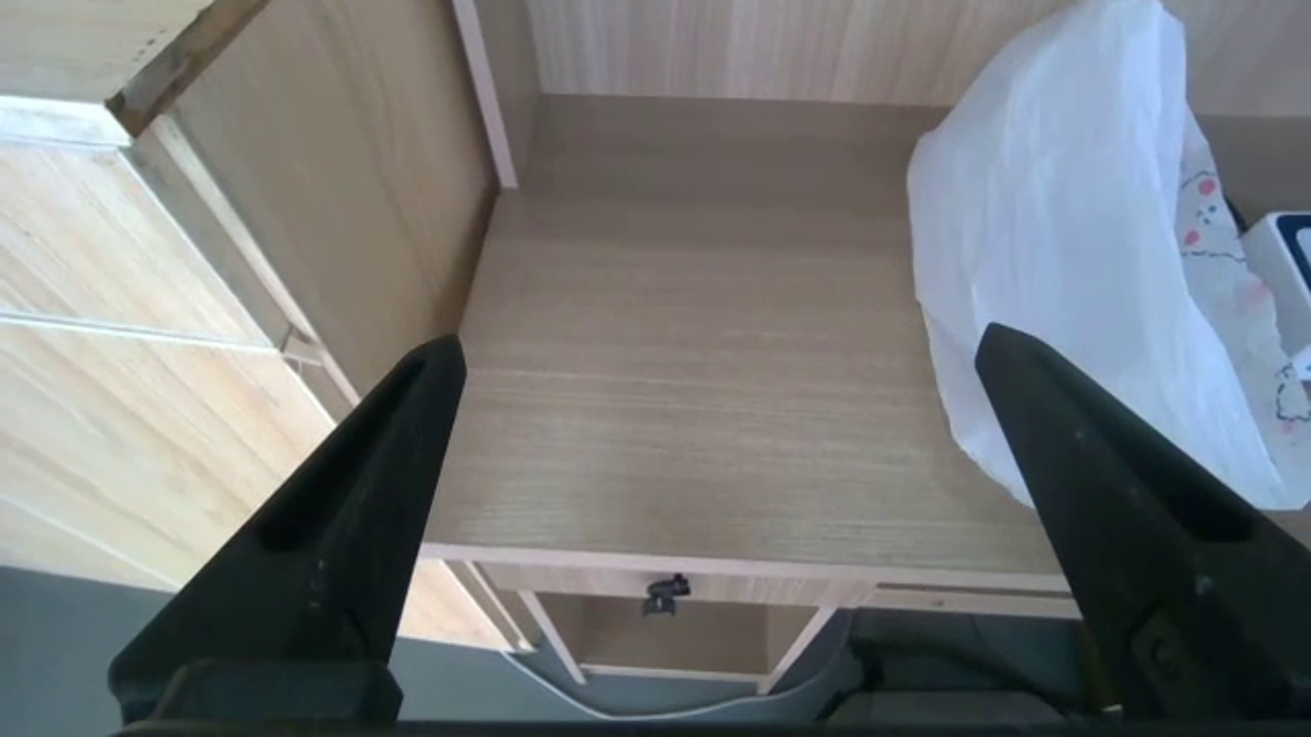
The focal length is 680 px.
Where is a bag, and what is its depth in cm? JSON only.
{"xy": [1086, 267], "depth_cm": 35.2}
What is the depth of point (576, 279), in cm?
51.1
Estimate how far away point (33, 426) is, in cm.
48.2
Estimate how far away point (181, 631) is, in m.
0.071
